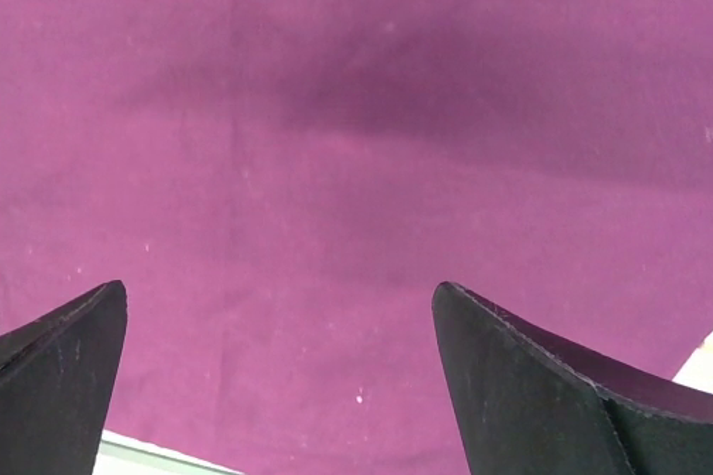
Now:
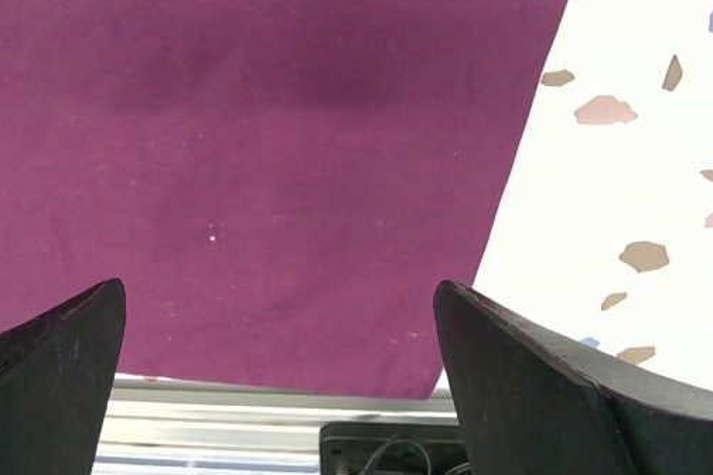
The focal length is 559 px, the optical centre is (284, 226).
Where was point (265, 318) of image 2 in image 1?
[385, 463]
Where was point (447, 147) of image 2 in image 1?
hidden
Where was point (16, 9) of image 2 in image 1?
[248, 218]
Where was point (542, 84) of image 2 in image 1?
[693, 353]
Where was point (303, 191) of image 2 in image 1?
hidden
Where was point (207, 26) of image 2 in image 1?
[407, 261]
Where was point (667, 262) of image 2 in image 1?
out of view
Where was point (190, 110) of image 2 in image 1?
[372, 312]
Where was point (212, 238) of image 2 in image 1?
[359, 399]
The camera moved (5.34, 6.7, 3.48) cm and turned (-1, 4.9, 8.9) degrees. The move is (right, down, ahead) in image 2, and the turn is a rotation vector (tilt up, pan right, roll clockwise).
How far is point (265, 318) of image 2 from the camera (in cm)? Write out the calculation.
Same point in image 1: (385, 463)
Lens distortion: small
With the camera's turn undone = (385, 463) rotated by (1, -4.9, -8.9) degrees = (370, 434)
Disparity in y = 434 - 318 = 116 px
Pixels from centre = 434 - 226 = 208 px
Depth = (focal length × move down - pixels from centre × move ahead) / disparity = (559 × 6.7 - 208 × 3.48) / 116 = (3745.3 - 723.84) / 116 = 3021.46 / 116 = 26.0 cm
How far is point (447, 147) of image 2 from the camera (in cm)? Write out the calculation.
Same point in image 1: hidden, so can't triangulate
Depth ≈ 19.4 cm
